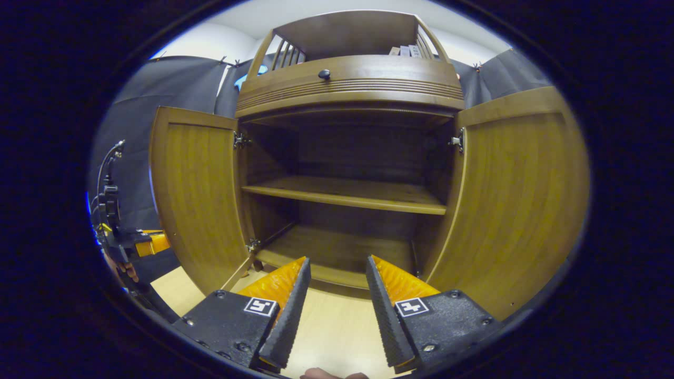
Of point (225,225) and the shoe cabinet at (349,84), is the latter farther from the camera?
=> no
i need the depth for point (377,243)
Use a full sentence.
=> The camera sees point (377,243) at a depth of 632 millimetres.
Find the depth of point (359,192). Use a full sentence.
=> In camera coordinates, point (359,192) has a depth of 399 millimetres.
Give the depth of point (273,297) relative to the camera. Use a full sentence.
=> The distance from the camera to point (273,297) comes out to 78 millimetres.
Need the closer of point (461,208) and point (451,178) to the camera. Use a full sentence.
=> When point (461,208) and point (451,178) are compared by distance to the camera, the closer is point (461,208).
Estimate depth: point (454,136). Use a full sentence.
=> The distance from the camera to point (454,136) is 261 millimetres.
